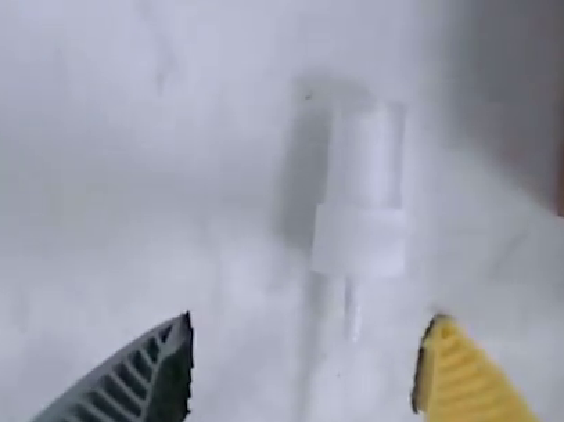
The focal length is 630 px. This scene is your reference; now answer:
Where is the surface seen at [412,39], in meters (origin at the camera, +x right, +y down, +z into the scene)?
(0.031, -0.042, 0.157)

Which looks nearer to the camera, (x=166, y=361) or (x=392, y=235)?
(x=166, y=361)

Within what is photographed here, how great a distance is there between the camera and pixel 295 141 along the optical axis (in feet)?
0.518

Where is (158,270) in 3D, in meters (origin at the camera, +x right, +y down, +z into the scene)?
(-0.032, 0.015, 0.160)

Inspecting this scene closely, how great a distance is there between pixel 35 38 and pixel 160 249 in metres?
0.060

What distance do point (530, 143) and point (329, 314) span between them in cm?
6.6

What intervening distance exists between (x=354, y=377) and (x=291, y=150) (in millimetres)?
61

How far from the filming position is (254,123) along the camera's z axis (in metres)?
0.157

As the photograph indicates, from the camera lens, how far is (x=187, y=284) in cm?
16.0

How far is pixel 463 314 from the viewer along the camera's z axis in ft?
0.537

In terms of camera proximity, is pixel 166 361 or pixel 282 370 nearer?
pixel 166 361

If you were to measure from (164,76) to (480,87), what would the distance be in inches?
3.06

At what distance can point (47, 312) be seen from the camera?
159 mm

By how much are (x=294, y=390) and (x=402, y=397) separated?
0.093 ft

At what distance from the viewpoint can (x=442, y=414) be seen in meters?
0.103

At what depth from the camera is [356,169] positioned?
15.4cm

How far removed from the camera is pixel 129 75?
0.153 meters

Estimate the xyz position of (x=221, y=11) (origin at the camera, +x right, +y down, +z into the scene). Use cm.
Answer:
(-1.5, -4.8, 15.2)

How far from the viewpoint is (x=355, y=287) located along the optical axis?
0.163m

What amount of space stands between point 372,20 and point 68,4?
0.240 ft
